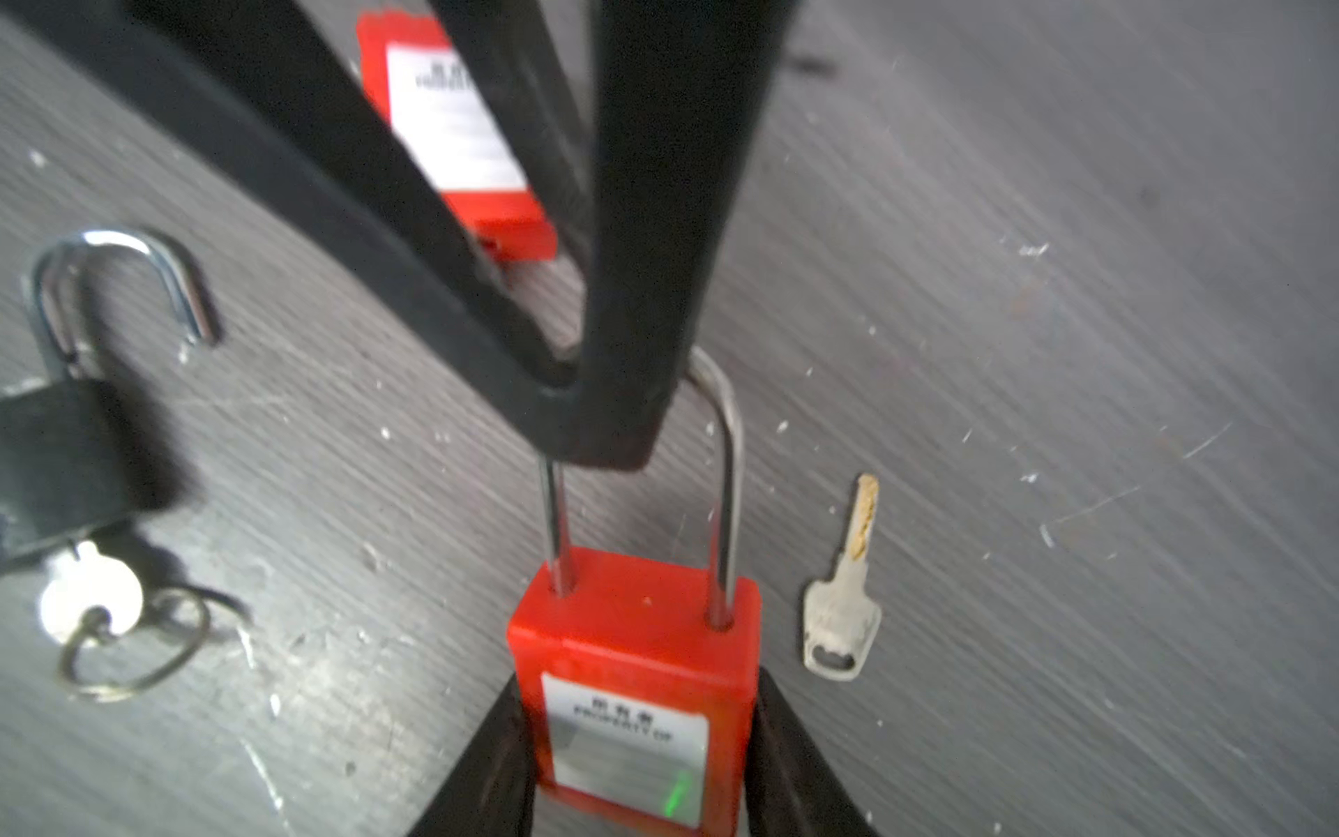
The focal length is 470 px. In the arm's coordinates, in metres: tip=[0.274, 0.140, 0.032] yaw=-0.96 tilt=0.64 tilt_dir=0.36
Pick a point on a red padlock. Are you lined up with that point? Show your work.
Red padlock: at (630, 623)
Where the gripper would land if lowered straight down: (634, 689)
Offset right in the picture: about -0.004 m
Offset up in the picture: about 0.016 m
Picture right, in the arm's axes = (cos(yaw), sin(yaw)) = (cos(-0.96), sin(-0.96)) = (0.574, -0.819)
Picture up, in the arm's axes = (-sin(yaw), cos(yaw)) = (0.819, 0.574)
Move = offset right * picture right + offset up * picture up = -0.004 * (0.574, -0.819) + 0.016 * (0.819, 0.574) = (0.011, 0.012) m
Goal = tip + move = (0.274, 0.140) + (0.011, 0.012) = (0.285, 0.152) m
Length of the move = sqrt(0.011^2 + 0.012^2) = 0.016 m
Lined up (within 0.02 m)? 0.016 < 0.02, so yes
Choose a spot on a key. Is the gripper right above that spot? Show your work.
Key: at (841, 602)
Where the gripper would land if lowered straight down: (634, 689)
Offset right in the picture: about 0.062 m
Offset up in the picture: about 0.009 m
Picture right, in the arm's axes = (cos(yaw), sin(yaw)) = (cos(-0.96), sin(-0.96)) = (0.574, -0.819)
Picture up, in the arm's axes = (-sin(yaw), cos(yaw)) = (0.819, 0.574)
Move = offset right * picture right + offset up * picture up = 0.062 * (0.574, -0.819) + 0.009 * (0.819, 0.574) = (0.043, -0.046) m
Goal = tip + move = (0.274, 0.140) + (0.043, -0.046) = (0.317, 0.094) m
Length of the move = sqrt(0.043^2 + (-0.046)^2) = 0.063 m
Lined up (within 0.02 m)? 0.063 >= 0.02, so no
